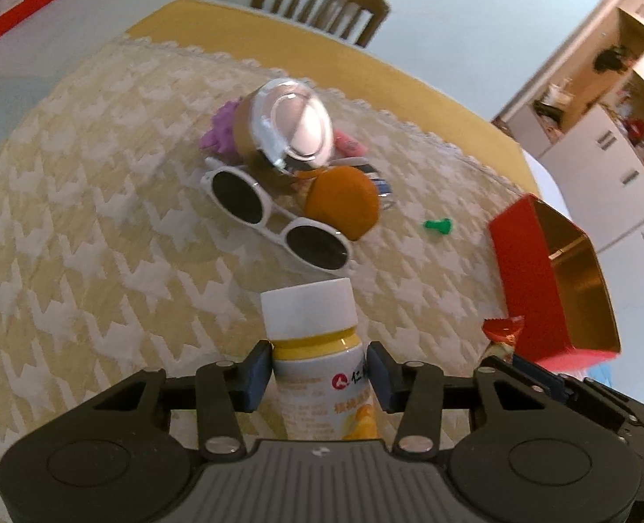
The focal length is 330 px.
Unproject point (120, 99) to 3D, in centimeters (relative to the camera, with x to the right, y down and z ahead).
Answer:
(-18.4, -15.0, 23.4)

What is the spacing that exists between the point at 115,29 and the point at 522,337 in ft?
1.951

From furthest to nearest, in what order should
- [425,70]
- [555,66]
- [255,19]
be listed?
1. [555,66]
2. [425,70]
3. [255,19]

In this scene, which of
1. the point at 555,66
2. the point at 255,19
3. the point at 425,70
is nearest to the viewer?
the point at 255,19

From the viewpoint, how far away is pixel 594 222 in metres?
1.625

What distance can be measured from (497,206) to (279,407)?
14.53 inches

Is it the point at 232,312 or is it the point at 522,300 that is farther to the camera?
the point at 522,300

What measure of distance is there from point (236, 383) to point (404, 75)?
0.528 meters

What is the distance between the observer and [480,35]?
2.942 feet

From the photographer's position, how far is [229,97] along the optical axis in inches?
11.22

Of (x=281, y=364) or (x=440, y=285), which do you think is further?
(x=440, y=285)

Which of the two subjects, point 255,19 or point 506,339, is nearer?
point 506,339

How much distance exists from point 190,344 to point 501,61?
1382mm

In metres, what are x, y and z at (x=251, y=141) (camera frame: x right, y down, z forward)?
(-0.044, -0.076, 0.195)

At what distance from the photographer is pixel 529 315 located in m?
0.273

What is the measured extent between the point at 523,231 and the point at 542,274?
2.16 inches

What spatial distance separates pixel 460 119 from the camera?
47.1cm

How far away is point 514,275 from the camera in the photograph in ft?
0.998

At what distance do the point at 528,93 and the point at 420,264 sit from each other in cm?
309.7

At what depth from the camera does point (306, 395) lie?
12.9cm

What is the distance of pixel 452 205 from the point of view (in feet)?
1.119

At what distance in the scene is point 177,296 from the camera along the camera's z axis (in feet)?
0.609

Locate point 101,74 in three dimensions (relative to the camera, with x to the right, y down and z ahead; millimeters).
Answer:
(-223, -193, 239)
